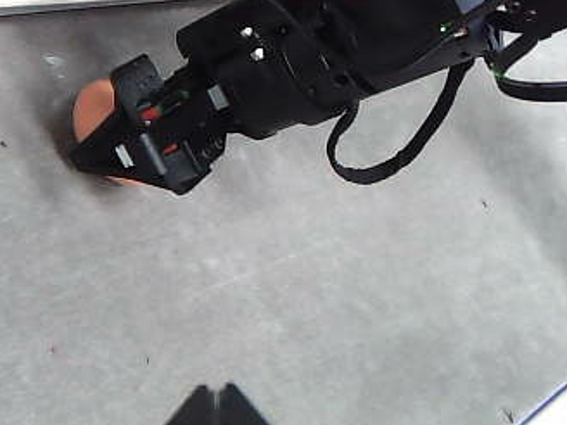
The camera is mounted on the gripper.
Estimate the true distance between pixel 108,299 and pixel 431,9. A rough figure will do.
8 inches.

Estimate the true distance between pixel 375,130 and pixel 211,315. A rough figure will do.
9 inches.

Estimate the true distance between pixel 182,322 and pixel 495,40. A rough figure will do.
8 inches.

I want to know how far pixel 431,9 is from the camera. A rough figure will do.
11 inches.

depth of pixel 95,329
A rough figure will do.
14 inches.

Estimate the distance from the camera to pixel 211,315. A rough figure will do.
16 inches.

Please tell me whether pixel 108,299 or pixel 375,130 is farther from the camera.
Pixel 375,130.

So is pixel 495,40 further from the camera than 5 inches, would you say? Return a boolean.
True

